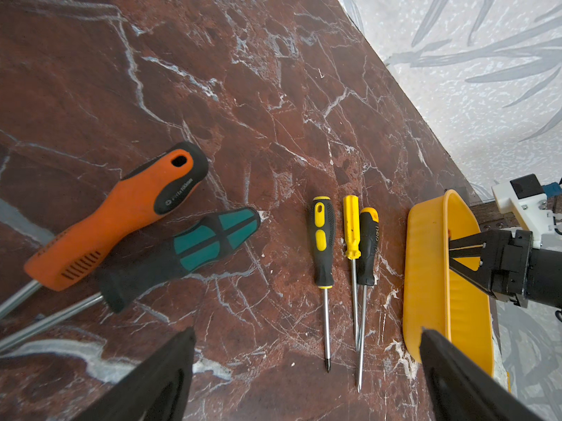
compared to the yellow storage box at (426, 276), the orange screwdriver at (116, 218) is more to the left in this shot.
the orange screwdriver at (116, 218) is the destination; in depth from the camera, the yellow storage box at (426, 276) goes closer
